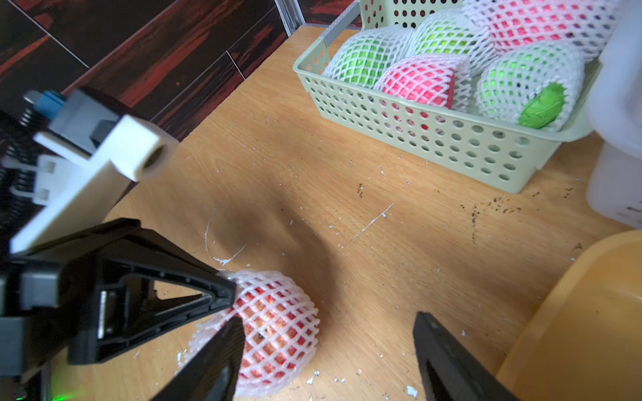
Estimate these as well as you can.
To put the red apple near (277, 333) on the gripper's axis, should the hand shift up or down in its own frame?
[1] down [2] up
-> [1] down
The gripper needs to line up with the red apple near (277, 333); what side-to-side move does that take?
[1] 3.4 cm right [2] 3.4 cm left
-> [2] 3.4 cm left
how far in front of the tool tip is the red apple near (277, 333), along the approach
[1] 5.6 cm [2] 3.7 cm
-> [2] 3.7 cm
